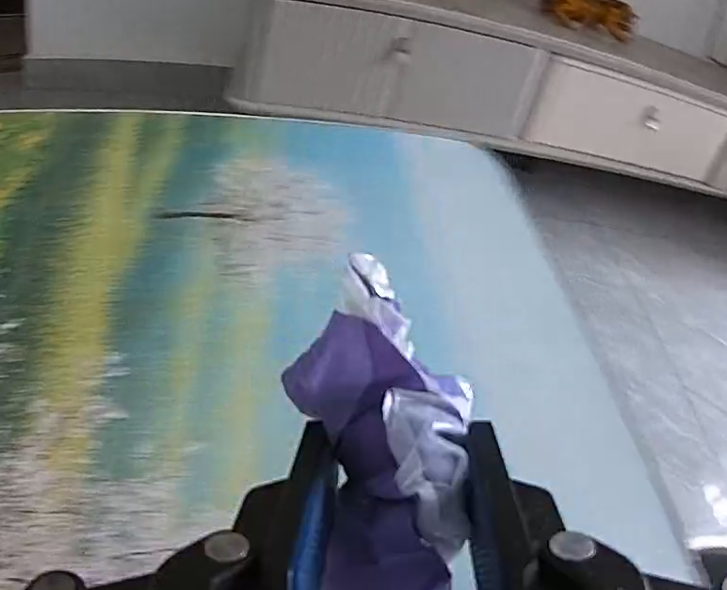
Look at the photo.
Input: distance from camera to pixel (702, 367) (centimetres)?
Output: Around 104.4 centimetres.
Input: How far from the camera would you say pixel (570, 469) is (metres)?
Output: Around 0.259 metres.
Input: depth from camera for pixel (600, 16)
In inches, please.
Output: It's about 46.7 inches away.
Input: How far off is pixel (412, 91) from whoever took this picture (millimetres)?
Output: The depth is 1148 millimetres.
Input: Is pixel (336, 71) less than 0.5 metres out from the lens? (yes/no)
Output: no
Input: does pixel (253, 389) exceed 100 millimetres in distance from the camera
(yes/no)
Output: yes
